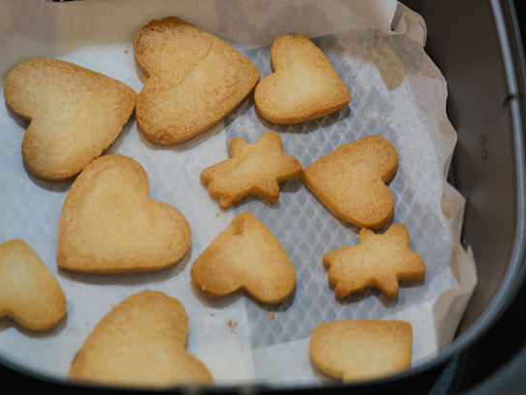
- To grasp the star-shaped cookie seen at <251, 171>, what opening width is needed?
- 3.5 cm
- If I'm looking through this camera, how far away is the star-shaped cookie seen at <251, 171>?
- 41.0 cm
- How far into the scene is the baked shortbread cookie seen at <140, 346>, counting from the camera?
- 37.6 cm
